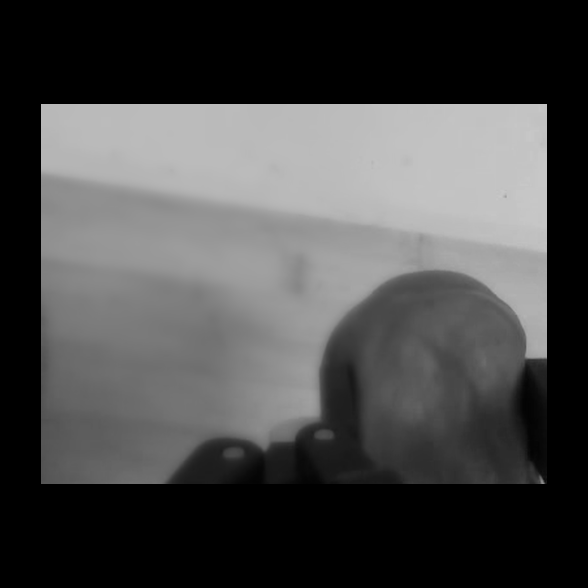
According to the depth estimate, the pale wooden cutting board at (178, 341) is 15.2 inches from the camera.
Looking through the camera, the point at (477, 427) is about 7.1 inches away.
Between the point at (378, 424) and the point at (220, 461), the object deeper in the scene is the point at (378, 424).
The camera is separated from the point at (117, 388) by 14.8 inches.
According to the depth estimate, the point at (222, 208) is 16.2 inches from the camera.
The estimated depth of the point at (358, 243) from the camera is 16.4 inches.
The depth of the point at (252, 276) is 15.8 inches.
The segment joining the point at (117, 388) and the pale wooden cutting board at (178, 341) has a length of 1.4 inches.
